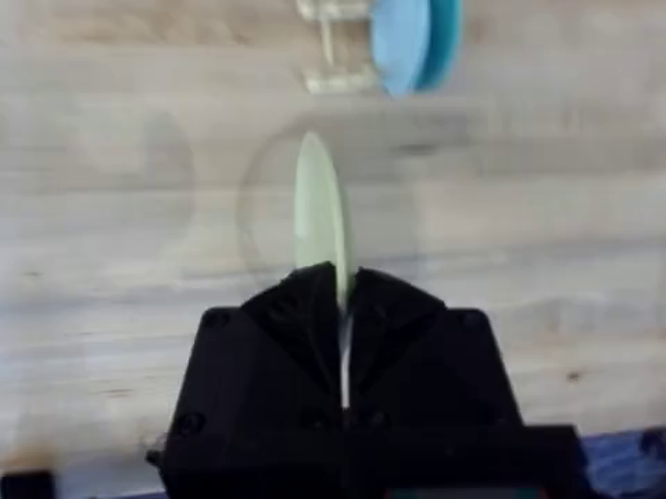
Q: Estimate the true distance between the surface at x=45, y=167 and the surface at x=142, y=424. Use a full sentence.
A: A string stretched from the surface at x=45, y=167 to the surface at x=142, y=424 would measure 10.5 in.
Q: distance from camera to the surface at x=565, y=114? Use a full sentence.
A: The estimated depth of the surface at x=565, y=114 from the camera is 21.1 in.
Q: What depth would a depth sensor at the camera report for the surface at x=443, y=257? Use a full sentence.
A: The surface at x=443, y=257 appears at a camera distance of 21.2 in.
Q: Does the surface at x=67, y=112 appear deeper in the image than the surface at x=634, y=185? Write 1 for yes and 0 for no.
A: 0
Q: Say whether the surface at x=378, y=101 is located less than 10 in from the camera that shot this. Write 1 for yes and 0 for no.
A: 0
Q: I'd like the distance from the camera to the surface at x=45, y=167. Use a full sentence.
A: The depth of the surface at x=45, y=167 is 18.4 in.
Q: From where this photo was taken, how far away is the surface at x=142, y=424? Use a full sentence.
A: The distance from the camera to the surface at x=142, y=424 is 20.3 in.
